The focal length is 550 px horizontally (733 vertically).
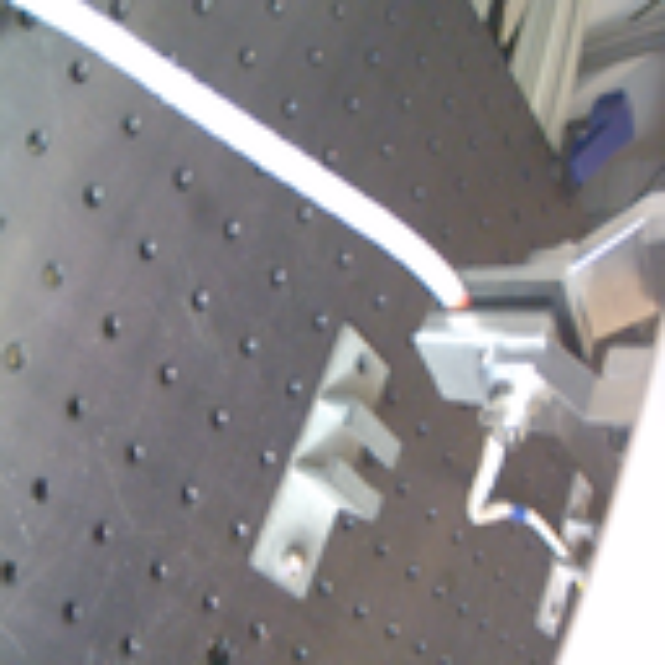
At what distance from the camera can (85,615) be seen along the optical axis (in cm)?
17.7

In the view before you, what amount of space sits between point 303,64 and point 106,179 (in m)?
0.10

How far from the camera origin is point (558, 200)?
36.1cm

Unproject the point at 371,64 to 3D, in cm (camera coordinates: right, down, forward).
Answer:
(2.1, -10.0, 25.8)

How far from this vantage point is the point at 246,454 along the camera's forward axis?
0.712 feet

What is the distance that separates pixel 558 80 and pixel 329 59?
0.803 ft

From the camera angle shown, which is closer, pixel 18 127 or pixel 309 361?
pixel 18 127

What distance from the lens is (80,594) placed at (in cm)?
17.6

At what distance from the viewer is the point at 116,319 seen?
187 mm

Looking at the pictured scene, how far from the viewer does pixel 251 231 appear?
0.22m

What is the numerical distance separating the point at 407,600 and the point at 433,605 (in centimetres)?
2.2

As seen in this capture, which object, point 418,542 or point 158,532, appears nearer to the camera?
point 158,532

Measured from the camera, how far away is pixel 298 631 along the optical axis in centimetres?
23.2

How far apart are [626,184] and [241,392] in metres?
0.94

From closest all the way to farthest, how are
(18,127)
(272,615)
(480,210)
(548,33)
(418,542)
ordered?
(18,127) → (272,615) → (418,542) → (480,210) → (548,33)

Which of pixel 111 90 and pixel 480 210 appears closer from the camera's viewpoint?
pixel 111 90

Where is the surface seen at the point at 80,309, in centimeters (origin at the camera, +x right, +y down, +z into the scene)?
(-8.6, -0.7, 17.9)

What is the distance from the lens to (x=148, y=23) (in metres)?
0.19

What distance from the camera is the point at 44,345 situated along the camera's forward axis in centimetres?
17.1

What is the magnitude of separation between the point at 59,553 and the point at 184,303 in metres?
0.08

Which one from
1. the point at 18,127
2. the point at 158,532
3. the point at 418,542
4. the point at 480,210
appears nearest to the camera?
the point at 18,127

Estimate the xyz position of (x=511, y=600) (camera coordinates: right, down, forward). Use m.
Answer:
(0.117, 0.127, 0.328)

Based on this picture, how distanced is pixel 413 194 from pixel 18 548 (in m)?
0.21
